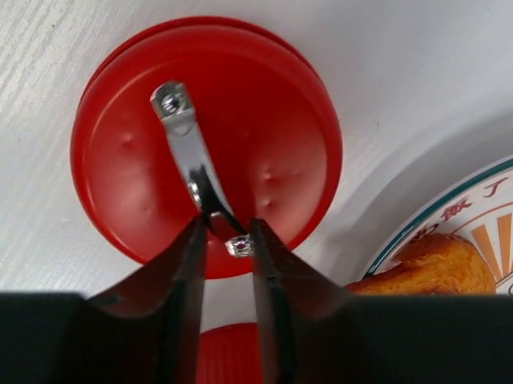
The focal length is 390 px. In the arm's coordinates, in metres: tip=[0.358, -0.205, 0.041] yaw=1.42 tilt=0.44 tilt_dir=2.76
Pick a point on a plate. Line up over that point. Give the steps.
Plate: pixel (501, 208)
Spot straight below the gripper: (230, 230)
Offset right in the picture: about 0.134 m
Offset up in the picture: about -0.011 m, after correcting for the viewing angle (in raw pixels, the point is above the landing spot)
Picture right, in the arm's axes = (cos(yaw), sin(yaw)) = (cos(1.42), sin(1.42)) = (0.150, 0.989)
Picture up, in the arm's axes = (-sin(yaw), cos(yaw)) = (-0.989, 0.150)
Move = offset right * picture right + offset up * picture up = 0.134 * (0.150, 0.989) + (-0.011) * (-0.989, 0.150) = (0.031, 0.131) m
Target = tip + move = (0.358, -0.205) + (0.031, 0.131) = (0.389, -0.074) m
Length of the move = sqrt(0.031^2 + 0.131^2) = 0.135 m
Lined up before moving (within 0.02 m)? 0.135 >= 0.02, so no
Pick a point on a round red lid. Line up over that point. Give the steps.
Round red lid: pixel (266, 117)
Spot straight below the gripper: (230, 230)
Offset right in the picture: about 0.012 m
Offset up in the picture: about 0.043 m
Picture right, in the arm's axes = (cos(yaw), sin(yaw)) = (cos(1.42), sin(1.42)) = (0.150, 0.989)
Picture up, in the arm's axes = (-sin(yaw), cos(yaw)) = (-0.989, 0.150)
Move = offset right * picture right + offset up * picture up = 0.012 * (0.150, 0.989) + 0.043 * (-0.989, 0.150) = (-0.041, 0.018) m
Target = tip + move = (0.358, -0.205) + (-0.041, 0.018) = (0.317, -0.187) m
Length of the move = sqrt((-0.041)^2 + 0.018^2) = 0.045 m
Lined up before moving (within 0.02 m)? 0.045 >= 0.02, so no
